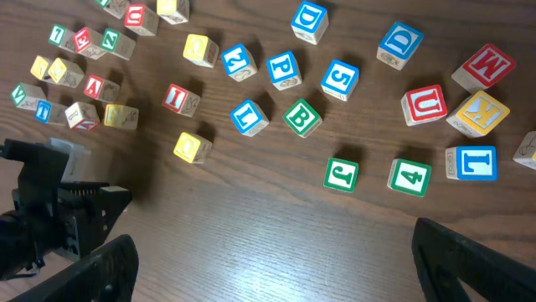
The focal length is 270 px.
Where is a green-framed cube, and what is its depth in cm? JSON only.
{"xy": [343, 169], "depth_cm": 27.4}
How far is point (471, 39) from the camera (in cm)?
27.2
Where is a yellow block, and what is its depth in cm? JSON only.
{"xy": [482, 112], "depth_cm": 24.0}
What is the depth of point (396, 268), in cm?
28.1
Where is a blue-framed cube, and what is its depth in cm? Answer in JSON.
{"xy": [341, 78], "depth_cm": 27.9}
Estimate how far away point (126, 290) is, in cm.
8.9
